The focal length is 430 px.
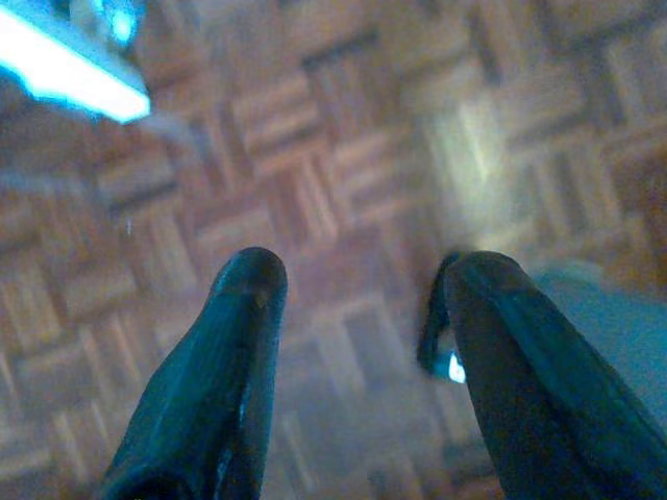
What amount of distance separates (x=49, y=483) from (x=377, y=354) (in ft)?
1.949

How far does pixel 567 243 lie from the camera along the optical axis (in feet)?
2.068

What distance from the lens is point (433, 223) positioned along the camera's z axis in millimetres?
639

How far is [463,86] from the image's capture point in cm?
62.3

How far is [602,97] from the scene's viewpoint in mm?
624

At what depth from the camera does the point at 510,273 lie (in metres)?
0.086

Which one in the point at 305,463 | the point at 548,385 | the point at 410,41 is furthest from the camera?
the point at 305,463

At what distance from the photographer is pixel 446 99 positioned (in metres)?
0.625

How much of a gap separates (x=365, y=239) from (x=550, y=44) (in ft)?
1.292

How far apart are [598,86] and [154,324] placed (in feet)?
2.524

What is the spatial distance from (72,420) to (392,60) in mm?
768

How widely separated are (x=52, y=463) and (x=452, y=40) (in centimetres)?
92.9

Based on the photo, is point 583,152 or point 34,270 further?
point 34,270

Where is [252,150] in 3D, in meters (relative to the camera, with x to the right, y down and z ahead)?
(-0.130, -0.151, 0.647)

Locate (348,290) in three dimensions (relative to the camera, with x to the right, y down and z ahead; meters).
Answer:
(0.016, 0.062, 0.655)

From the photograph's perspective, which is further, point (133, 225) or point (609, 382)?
point (133, 225)

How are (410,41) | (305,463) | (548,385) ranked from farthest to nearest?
(305,463)
(410,41)
(548,385)

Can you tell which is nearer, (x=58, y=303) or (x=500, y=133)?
(x=500, y=133)

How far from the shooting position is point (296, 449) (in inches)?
27.27

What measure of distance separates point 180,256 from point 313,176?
24.4 centimetres

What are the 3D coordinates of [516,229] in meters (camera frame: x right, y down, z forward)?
(0.266, -0.030, 0.632)

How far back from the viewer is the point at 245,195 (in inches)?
25.81

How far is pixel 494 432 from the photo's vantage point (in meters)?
0.079
